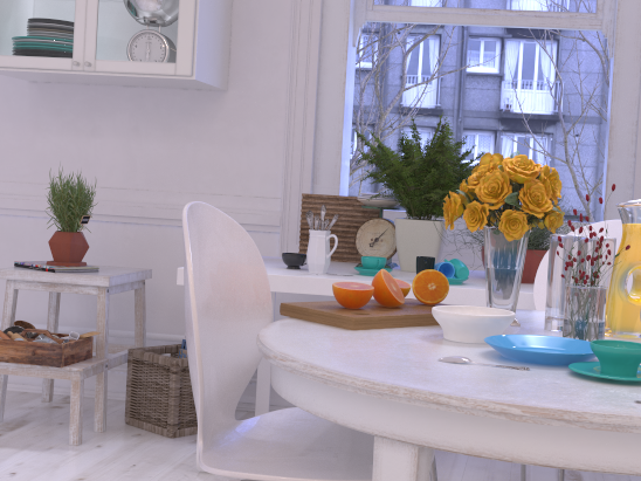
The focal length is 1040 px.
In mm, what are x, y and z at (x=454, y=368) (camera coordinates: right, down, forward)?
(195, 186, 1502)

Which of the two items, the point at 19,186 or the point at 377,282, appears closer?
the point at 377,282

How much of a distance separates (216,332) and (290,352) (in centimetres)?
34

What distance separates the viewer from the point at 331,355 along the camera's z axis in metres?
1.57

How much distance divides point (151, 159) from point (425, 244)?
1.33 meters

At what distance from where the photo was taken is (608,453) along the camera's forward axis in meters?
1.25

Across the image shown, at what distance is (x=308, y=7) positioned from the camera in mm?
4013

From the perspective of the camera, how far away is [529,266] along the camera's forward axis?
3161 millimetres

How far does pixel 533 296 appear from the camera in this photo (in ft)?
8.94

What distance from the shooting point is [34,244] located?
429 cm

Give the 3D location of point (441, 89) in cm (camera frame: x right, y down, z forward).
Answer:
(85, -106, 724)

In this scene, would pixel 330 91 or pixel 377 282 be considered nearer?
pixel 377 282

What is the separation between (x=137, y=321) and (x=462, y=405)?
2.82 meters

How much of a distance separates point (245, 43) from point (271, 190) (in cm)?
58

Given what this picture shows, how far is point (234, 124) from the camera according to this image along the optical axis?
410 centimetres

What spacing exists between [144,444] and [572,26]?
2205 millimetres

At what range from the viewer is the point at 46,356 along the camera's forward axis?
3432 mm

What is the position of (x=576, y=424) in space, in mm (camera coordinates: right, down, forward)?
(308, 222, 1234)

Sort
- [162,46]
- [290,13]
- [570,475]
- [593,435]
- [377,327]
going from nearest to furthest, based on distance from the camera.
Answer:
[593,435] → [377,327] → [570,475] → [162,46] → [290,13]

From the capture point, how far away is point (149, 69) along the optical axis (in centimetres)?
375

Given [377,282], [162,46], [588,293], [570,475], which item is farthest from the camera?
[162,46]

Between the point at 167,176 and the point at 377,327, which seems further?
the point at 167,176

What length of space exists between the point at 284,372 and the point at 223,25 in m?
2.62
